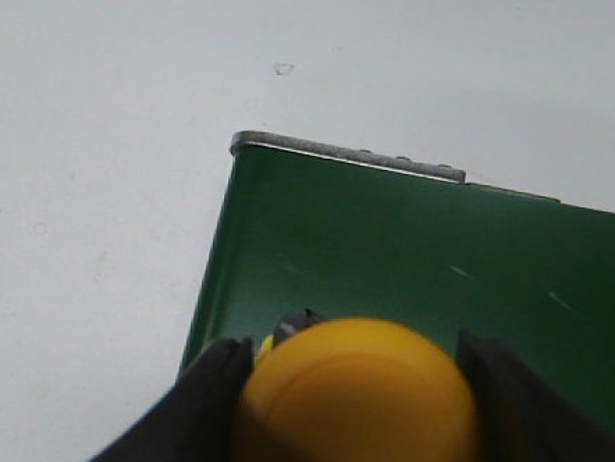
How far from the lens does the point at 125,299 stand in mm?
291

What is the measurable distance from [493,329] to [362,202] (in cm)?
5.9

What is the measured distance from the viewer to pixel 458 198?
22.7 cm

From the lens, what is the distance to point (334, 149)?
232mm

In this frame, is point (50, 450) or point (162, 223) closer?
point (50, 450)

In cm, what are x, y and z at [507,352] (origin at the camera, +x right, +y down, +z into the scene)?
(3.3, 2.0, 11.2)

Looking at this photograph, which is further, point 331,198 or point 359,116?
point 359,116

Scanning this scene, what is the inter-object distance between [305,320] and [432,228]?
9.6 centimetres

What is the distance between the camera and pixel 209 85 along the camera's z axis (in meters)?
0.319

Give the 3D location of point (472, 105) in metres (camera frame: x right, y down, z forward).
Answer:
(0.077, -0.059, 0.314)

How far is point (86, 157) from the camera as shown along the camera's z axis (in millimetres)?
310

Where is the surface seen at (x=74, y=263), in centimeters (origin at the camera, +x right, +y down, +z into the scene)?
(-9.8, 1.4, 29.6)

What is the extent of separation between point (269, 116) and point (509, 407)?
237 millimetres

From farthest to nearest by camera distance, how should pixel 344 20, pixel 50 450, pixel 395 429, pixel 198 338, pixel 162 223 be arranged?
pixel 344 20 > pixel 162 223 > pixel 50 450 > pixel 198 338 > pixel 395 429

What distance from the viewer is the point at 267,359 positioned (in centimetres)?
11.1

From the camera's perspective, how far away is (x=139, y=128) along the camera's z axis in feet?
1.028

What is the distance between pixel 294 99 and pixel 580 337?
0.168 meters

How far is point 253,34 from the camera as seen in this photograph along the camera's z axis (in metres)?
0.327

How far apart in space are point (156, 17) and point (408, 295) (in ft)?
0.641

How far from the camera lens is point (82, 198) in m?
0.304

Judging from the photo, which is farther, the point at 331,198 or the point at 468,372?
the point at 331,198

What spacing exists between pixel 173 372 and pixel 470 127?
0.555ft

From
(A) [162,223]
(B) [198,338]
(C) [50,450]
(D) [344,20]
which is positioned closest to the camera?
(B) [198,338]
